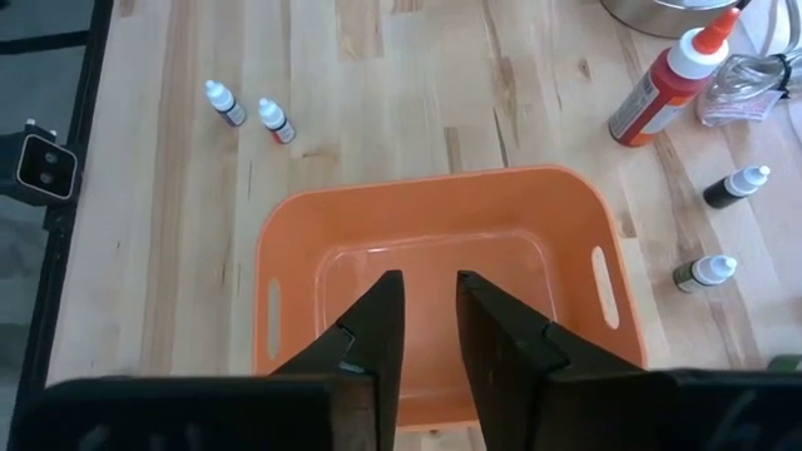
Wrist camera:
From the gripper's fingertips, what is the position of the orange-red bottle, in cm? Axes: x right, y down, z forward.
Answer:
(16.4, -10.9, 14.6)
